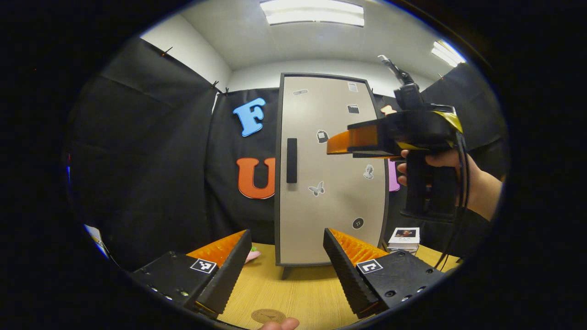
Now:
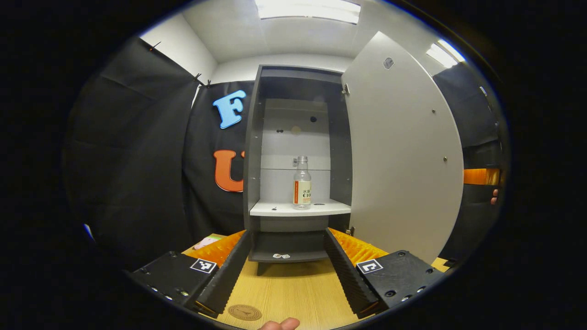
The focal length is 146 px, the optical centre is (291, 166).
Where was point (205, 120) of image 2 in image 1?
[226, 128]
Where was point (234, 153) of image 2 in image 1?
[256, 161]
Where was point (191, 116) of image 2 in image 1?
[211, 123]
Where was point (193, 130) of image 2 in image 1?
[214, 138]
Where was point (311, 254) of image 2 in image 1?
hidden
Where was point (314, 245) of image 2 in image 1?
hidden
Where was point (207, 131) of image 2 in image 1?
[229, 139]
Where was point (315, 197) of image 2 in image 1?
hidden
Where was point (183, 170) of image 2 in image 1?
[204, 177]
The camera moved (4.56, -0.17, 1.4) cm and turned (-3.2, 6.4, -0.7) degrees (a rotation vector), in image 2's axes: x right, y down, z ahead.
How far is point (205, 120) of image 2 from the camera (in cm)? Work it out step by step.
Same point in image 1: (226, 128)
Lens distortion: too large to triangulate
Estimated depth ≈ 91.5 cm
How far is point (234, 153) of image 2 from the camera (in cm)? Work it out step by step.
Same point in image 1: (256, 161)
Lens distortion: small
Corrected for the turn = (256, 161) rotated by (3.2, -6.4, 0.7) degrees = (238, 152)
Disparity in x = 238 - 234 = 4 px, too small to triangulate
Estimated depth ≈ 90.9 cm
